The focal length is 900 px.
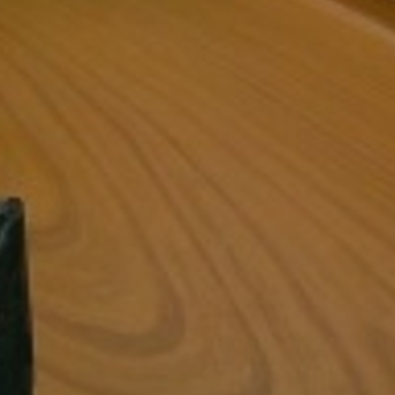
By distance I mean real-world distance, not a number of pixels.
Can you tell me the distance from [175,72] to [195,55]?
11 mm

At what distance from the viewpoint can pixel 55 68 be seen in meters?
0.303

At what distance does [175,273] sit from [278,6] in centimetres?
12.7

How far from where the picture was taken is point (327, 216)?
243 mm

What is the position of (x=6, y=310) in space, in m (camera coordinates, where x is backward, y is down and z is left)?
(-0.089, 0.011, 0.018)

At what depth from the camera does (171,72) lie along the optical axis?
0.296 metres

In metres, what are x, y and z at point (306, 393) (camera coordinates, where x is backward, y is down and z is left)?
(-0.205, 0.045, -0.025)

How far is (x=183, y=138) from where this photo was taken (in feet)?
0.891

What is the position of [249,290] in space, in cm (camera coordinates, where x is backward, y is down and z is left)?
(-22.8, 2.3, -1.4)

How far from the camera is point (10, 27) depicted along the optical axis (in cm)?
32.2

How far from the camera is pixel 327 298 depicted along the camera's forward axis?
224 mm

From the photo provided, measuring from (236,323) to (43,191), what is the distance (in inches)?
2.88

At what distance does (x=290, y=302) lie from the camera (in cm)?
22.4

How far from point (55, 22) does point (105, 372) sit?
0.151 m

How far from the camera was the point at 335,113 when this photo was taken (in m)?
0.274

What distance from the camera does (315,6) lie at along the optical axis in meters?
0.317
